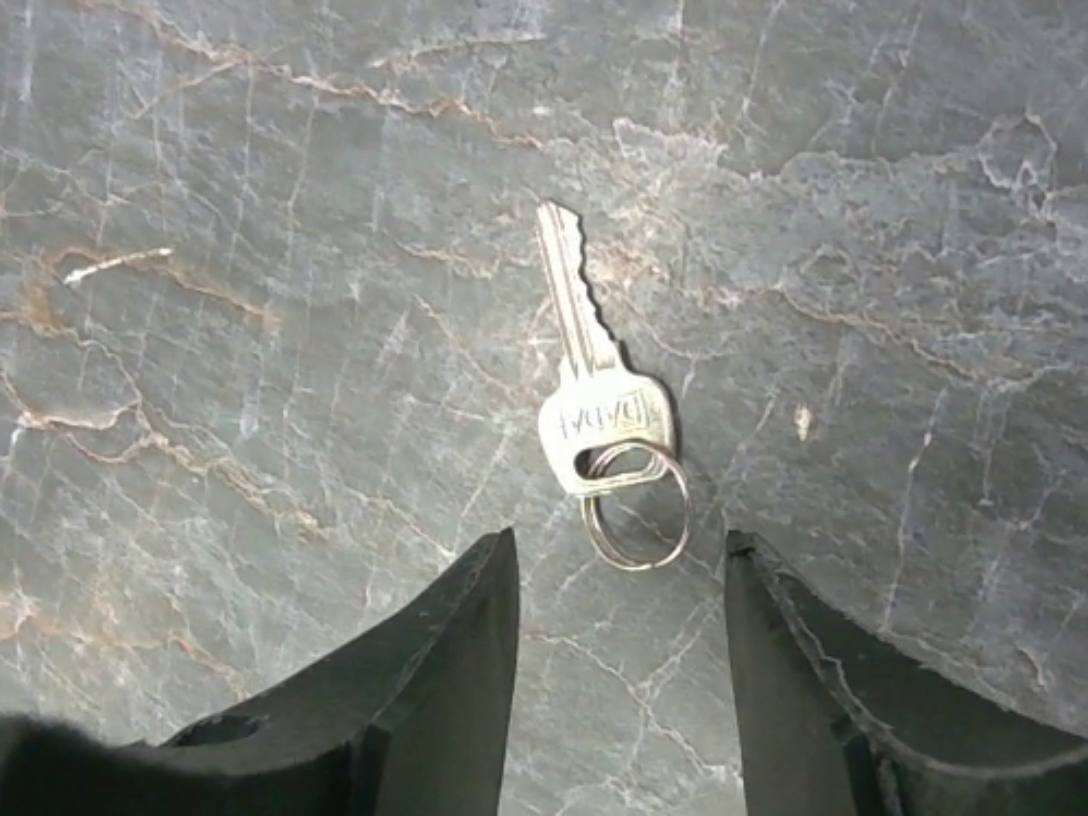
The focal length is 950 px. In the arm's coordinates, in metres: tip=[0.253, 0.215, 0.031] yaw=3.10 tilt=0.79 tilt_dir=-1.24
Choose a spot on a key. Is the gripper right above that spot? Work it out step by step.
Key: pixel (605, 409)
Going straight down, the gripper lands at: (667, 518)
Offset right in the image ≈ -0.012 m
Offset up in the image ≈ 0.021 m
Image right, in the arm's axes = (cos(yaw), sin(yaw)) = (cos(3.10), sin(3.10)) = (-0.999, 0.042)
Image up, in the arm's axes = (-sin(yaw), cos(yaw)) = (-0.042, -0.999)
Move = offset right × image right + offset up × image up = -0.012 × (-0.999, 0.042) + 0.021 × (-0.042, -0.999) = (0.011, -0.021) m
New position = tip + move = (0.253, 0.215) + (0.011, -0.021) = (0.264, 0.194) m
Distance to move = √(0.011² + (-0.021)²) = 0.024 m
Lined up (within 0.02 m)? 0.024 ≥ 0.02, so no
